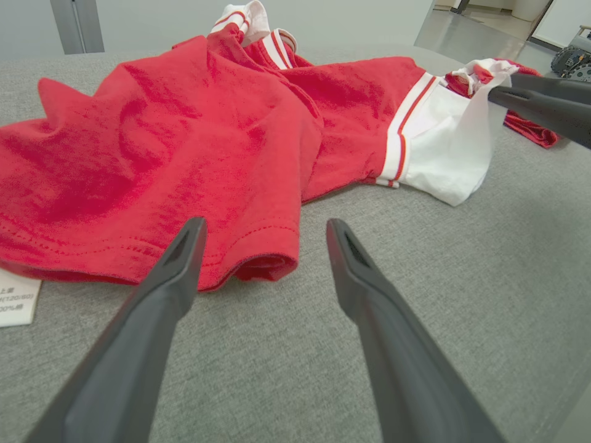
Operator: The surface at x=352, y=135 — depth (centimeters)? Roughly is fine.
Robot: Approx. 22cm.
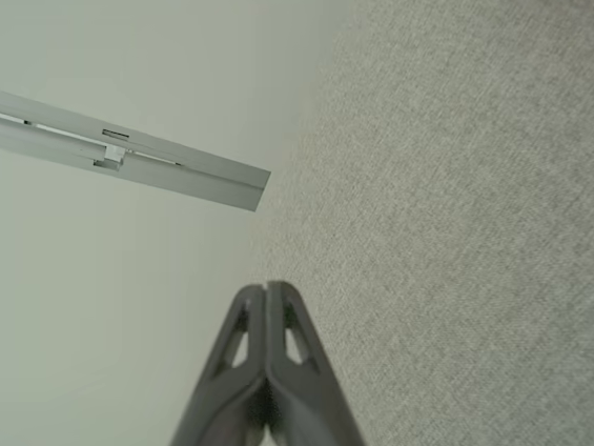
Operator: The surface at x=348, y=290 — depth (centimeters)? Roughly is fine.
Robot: Approx. 26cm.
